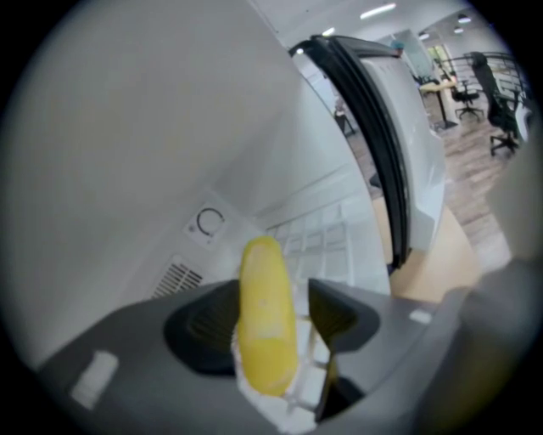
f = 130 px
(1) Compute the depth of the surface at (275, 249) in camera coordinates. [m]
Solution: 0.123 m
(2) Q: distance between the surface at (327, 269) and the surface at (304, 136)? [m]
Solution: 0.141 m
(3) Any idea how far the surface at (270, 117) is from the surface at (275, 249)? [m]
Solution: 0.131 m
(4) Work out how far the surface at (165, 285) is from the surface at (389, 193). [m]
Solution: 0.322 m
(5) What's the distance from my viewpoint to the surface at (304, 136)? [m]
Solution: 0.123 m
